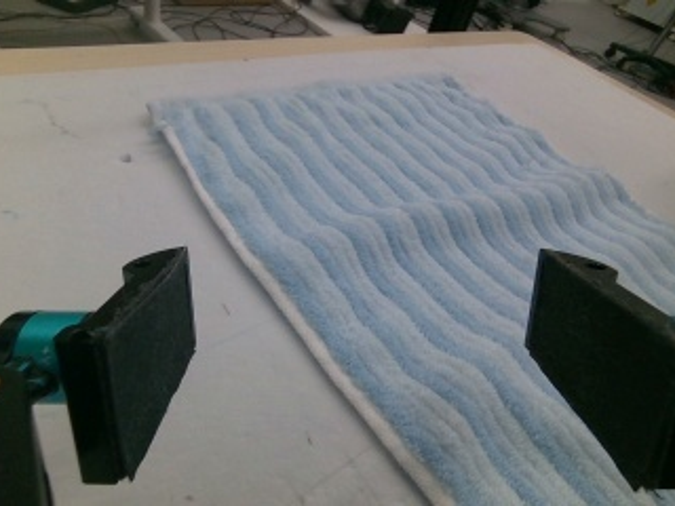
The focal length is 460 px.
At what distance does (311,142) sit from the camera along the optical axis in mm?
271

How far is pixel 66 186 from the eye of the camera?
195 millimetres

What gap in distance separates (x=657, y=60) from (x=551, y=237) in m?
3.64

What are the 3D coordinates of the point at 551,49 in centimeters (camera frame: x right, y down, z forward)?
(25.4, -24.2, 55.2)

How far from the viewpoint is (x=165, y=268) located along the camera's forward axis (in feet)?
0.28

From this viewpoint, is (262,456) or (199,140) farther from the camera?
(199,140)

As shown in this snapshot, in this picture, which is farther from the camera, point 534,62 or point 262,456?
point 534,62

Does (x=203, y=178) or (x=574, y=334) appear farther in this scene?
(x=203, y=178)

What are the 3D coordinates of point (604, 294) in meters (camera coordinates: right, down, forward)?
(0.046, 0.007, 0.081)

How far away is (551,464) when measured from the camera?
0.525 ft

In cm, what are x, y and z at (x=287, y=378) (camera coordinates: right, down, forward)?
(-1.7, 4.3, 15.7)

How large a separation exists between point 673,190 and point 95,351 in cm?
41.0

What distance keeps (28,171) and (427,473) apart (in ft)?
0.66

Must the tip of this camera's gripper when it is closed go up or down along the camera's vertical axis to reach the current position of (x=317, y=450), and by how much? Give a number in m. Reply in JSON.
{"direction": "down", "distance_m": 0.054}

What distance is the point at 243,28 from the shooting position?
199.1cm

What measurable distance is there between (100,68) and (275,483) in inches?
10.22

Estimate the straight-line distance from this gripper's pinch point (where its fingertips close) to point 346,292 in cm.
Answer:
8.0

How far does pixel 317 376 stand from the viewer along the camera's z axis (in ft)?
0.53

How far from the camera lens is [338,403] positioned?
0.16 meters

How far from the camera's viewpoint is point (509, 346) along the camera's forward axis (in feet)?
0.64

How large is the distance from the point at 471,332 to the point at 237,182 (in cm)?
13.0

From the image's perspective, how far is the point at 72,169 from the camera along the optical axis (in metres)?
0.20

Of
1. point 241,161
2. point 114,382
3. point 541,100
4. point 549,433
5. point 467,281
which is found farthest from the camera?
point 541,100

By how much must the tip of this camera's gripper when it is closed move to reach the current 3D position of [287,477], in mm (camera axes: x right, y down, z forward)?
(-19, 59, 21)

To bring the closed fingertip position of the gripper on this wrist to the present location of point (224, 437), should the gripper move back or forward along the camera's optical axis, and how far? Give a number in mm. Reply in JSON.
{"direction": "forward", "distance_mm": 24}

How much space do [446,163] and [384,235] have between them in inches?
3.71

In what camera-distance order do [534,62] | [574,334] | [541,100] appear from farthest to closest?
[534,62], [541,100], [574,334]
